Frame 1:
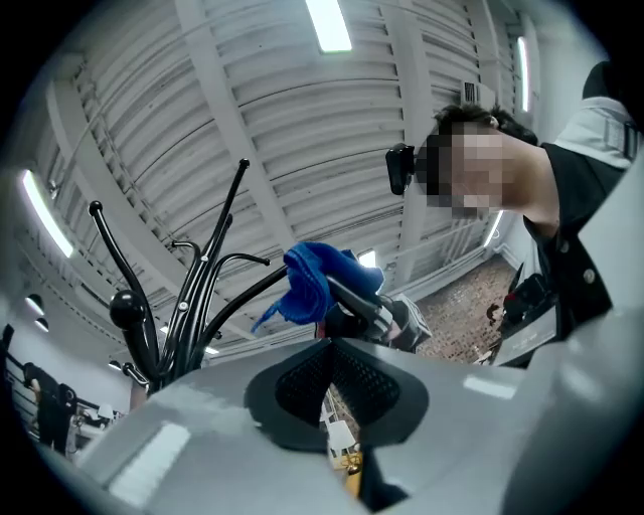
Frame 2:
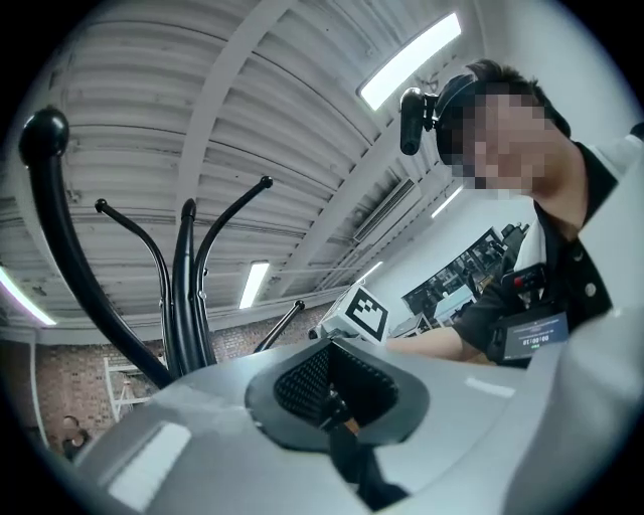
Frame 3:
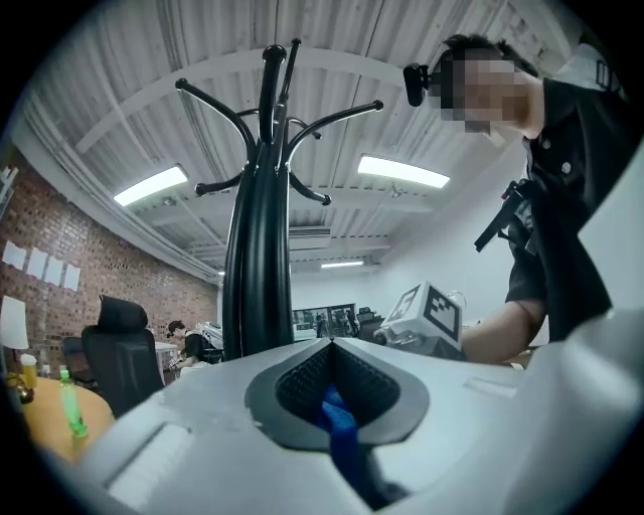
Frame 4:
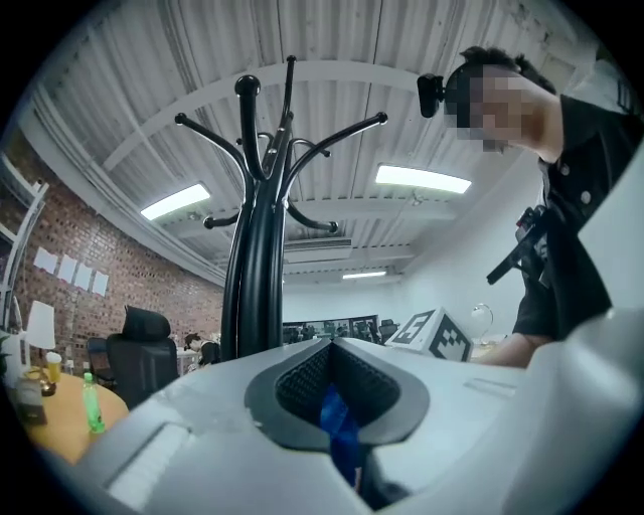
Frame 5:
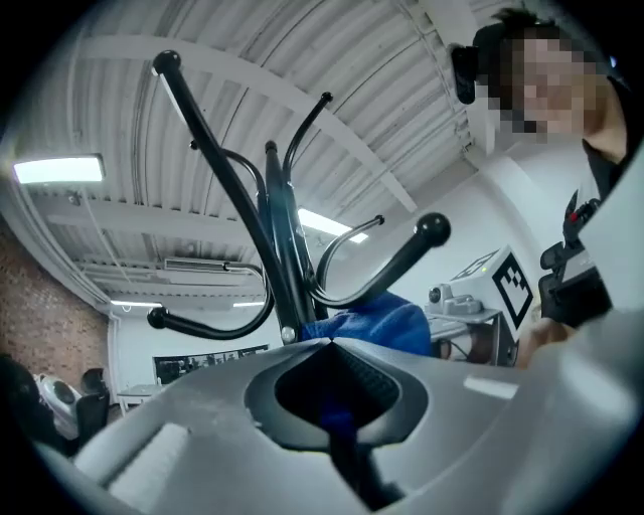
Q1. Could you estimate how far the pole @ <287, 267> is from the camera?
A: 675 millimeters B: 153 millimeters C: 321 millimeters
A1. B: 153 millimeters

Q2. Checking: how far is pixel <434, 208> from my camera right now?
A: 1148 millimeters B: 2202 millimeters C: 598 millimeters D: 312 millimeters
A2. B: 2202 millimeters

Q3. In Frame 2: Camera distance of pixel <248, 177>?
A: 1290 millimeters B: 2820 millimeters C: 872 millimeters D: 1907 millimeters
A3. A: 1290 millimeters

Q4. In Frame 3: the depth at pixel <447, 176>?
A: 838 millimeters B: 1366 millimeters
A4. B: 1366 millimeters

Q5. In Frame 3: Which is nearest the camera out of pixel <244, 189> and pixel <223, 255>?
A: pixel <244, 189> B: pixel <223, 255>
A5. A: pixel <244, 189>

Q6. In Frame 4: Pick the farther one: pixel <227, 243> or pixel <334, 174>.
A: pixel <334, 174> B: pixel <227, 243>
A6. B: pixel <227, 243>

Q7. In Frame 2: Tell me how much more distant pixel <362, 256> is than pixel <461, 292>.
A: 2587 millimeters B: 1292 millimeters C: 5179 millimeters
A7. B: 1292 millimeters

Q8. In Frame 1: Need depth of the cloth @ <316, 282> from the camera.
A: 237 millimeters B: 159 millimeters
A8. B: 159 millimeters

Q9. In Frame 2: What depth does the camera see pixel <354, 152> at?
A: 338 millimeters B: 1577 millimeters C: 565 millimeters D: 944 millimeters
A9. B: 1577 millimeters

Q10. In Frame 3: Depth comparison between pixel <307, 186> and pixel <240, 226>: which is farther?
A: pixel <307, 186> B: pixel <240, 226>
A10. A: pixel <307, 186>

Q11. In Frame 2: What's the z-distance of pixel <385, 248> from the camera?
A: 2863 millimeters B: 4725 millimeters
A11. B: 4725 millimeters

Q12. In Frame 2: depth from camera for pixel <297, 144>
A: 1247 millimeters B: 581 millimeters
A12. A: 1247 millimeters

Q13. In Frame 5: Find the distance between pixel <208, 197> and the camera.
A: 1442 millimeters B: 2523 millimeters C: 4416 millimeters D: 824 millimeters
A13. A: 1442 millimeters

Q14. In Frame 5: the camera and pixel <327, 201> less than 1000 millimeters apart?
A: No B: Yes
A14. A: No

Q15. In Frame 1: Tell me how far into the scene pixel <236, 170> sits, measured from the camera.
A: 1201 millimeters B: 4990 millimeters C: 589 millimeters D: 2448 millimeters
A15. A: 1201 millimeters

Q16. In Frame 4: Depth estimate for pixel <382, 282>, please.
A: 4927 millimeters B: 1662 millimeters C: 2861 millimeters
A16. A: 4927 millimeters

